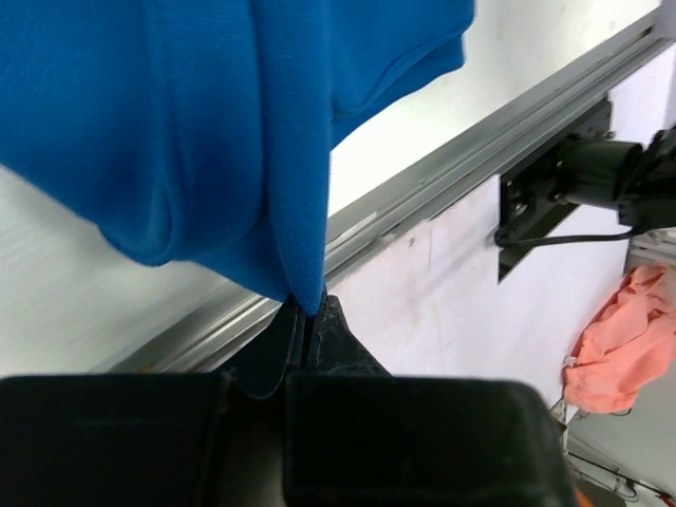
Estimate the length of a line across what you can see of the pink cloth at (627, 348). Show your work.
Real size ≈ 22.5 cm
Edges: (581, 407), (669, 296)
Apparent size = √((669 − 581)² + (407 − 296)²) = 142 px
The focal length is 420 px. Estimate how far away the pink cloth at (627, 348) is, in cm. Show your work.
Distance = focal length × real size / apparent size = 420 × 22.5 / 142 = 66.5 cm
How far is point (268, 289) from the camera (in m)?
0.14
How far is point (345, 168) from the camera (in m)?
0.25
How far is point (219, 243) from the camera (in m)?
0.15
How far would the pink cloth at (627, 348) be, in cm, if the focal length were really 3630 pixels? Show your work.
Distance = focal length × real size / apparent size = 3630 × 22.5 / 142 = 575.2 cm
